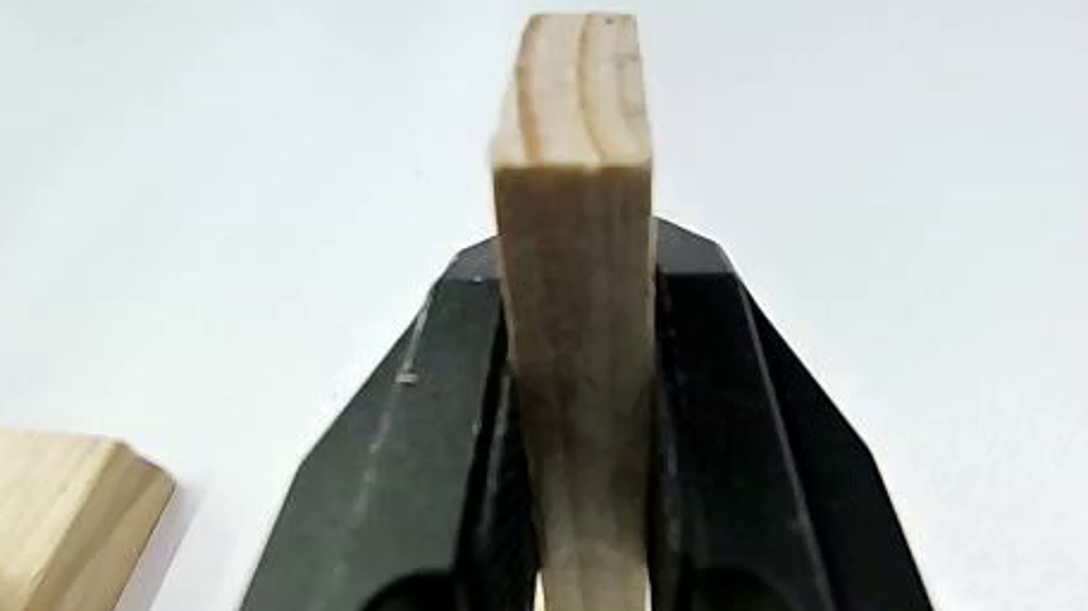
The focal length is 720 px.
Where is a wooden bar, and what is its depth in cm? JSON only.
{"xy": [578, 142], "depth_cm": 5.9}
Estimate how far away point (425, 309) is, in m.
0.074
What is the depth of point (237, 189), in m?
0.286
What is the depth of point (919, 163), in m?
0.258
